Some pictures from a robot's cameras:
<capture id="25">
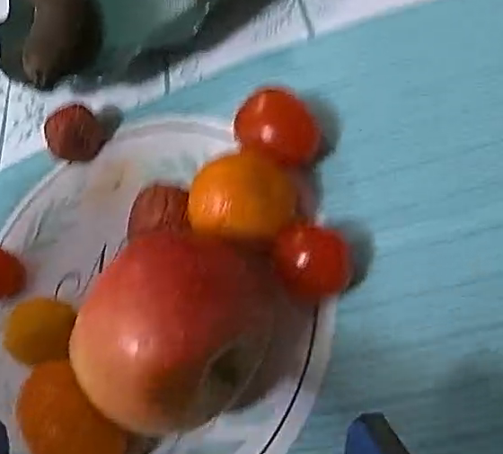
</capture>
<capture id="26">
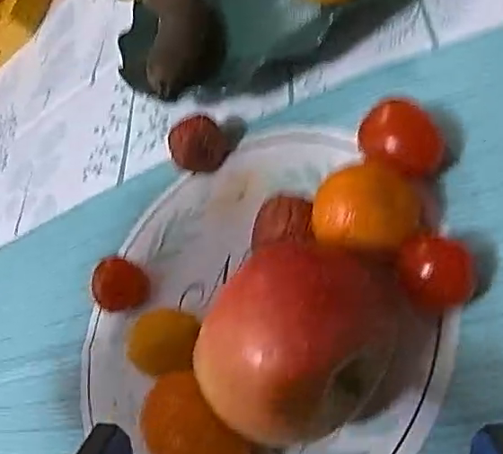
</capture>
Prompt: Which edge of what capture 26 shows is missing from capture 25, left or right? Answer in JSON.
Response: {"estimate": "left"}

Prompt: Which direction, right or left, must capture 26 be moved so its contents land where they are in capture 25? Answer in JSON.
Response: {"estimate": "left"}

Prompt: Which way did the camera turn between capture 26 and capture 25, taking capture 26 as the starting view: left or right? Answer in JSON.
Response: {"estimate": "right"}

